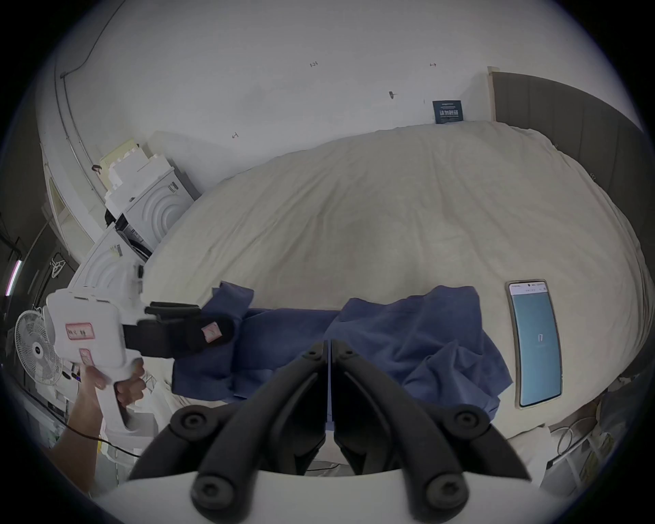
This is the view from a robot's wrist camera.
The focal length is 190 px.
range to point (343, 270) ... 30.0 cm
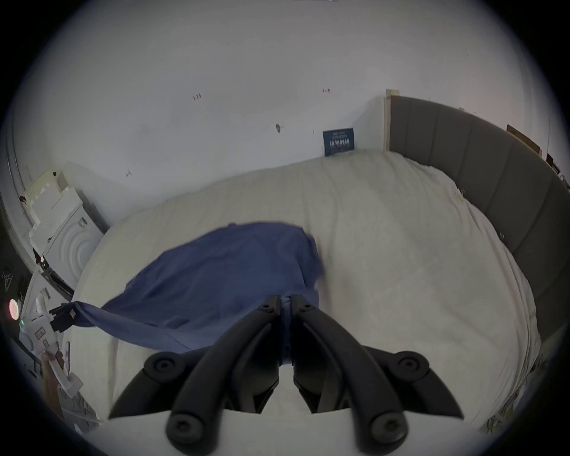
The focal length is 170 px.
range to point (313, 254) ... 34.4 cm
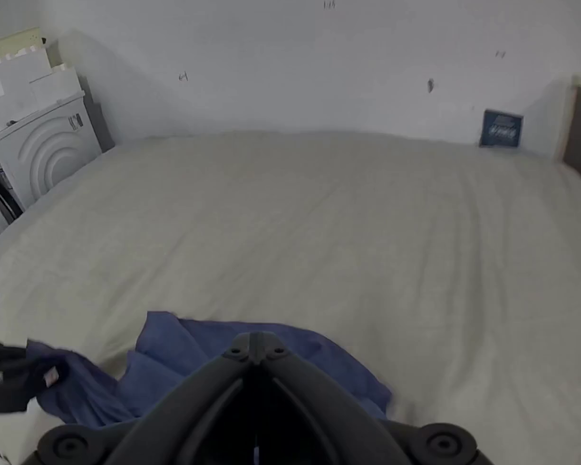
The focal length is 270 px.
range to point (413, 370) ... 27.5 cm
